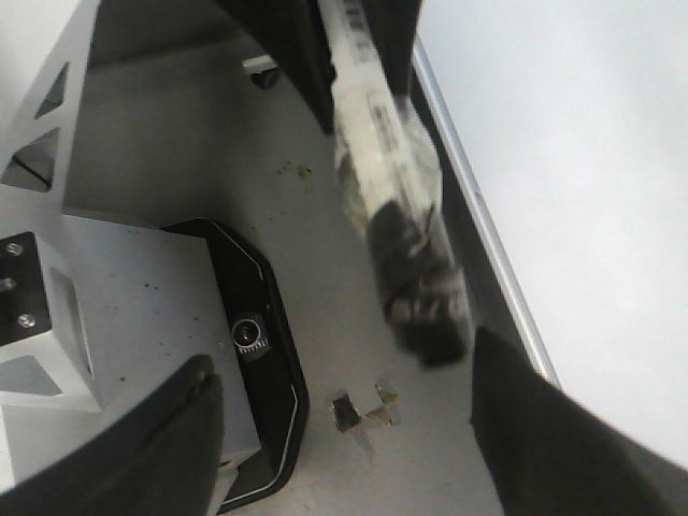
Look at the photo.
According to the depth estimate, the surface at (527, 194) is 41.8 centimeters from the camera.
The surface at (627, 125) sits 35.2 centimeters from the camera.
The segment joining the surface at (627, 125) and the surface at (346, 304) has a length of 78.6 centimeters.
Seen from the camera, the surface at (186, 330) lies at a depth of 74.2 centimeters.
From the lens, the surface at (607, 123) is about 36.2 centimeters away.
